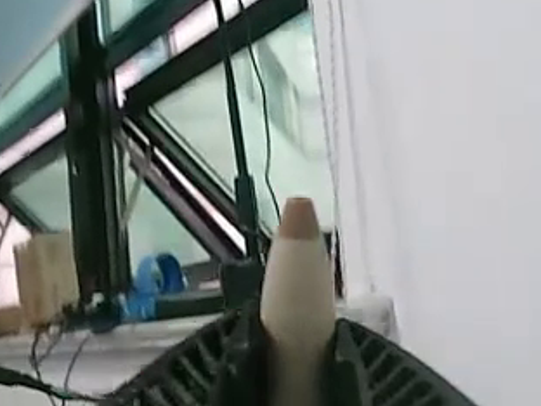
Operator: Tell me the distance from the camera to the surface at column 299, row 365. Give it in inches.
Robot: 5.1
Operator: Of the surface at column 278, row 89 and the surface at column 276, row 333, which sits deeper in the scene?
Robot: surface at column 278, row 89
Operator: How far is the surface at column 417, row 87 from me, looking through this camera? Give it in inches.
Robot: 25.8
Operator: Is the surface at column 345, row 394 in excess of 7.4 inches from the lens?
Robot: No.
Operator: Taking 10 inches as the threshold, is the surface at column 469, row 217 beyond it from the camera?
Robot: Yes.
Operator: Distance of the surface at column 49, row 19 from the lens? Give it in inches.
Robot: 54.5
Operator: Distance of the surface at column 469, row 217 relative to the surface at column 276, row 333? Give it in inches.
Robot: 19.5
